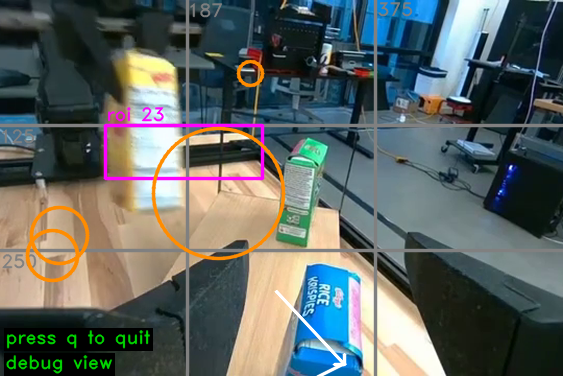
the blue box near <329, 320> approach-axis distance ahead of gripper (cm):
5.1
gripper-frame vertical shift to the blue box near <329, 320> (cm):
down: 7.6
